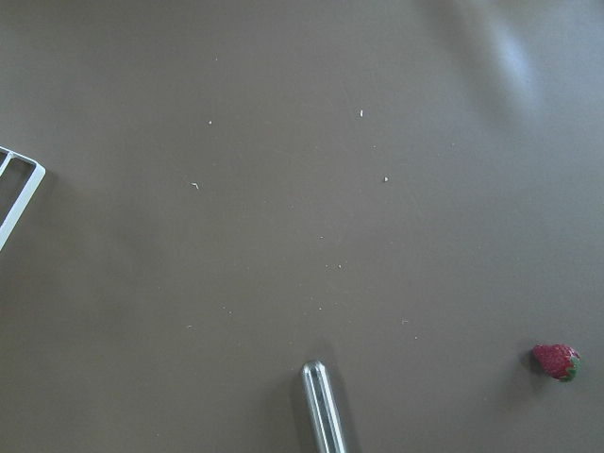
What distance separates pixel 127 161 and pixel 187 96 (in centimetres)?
8.3

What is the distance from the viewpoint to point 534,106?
46.1cm

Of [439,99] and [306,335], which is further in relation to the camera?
[439,99]

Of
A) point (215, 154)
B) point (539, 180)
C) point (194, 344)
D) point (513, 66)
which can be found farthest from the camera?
point (513, 66)

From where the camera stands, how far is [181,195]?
38.9 cm

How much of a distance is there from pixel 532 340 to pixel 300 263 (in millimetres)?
223

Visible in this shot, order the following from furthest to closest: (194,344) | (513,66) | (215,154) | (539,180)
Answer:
(513,66), (539,180), (215,154), (194,344)

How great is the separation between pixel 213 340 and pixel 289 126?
0.206 metres

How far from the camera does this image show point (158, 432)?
341mm

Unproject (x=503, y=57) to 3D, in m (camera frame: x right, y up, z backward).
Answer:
(0.216, 0.185, -0.471)

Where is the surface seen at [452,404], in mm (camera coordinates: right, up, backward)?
(128, -150, -376)

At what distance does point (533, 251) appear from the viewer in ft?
1.379

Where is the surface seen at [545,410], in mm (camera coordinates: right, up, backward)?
(213, -159, -385)

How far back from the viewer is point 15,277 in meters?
0.355

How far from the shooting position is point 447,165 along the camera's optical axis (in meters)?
0.430

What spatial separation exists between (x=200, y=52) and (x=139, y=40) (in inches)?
2.31

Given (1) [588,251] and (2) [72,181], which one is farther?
(1) [588,251]

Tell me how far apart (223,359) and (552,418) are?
0.957ft

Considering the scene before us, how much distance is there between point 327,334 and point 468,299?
134 millimetres

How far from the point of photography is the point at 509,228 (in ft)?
1.386

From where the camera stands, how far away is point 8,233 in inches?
14.26

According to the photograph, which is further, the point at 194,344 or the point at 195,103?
the point at 195,103

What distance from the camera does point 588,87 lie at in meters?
0.476
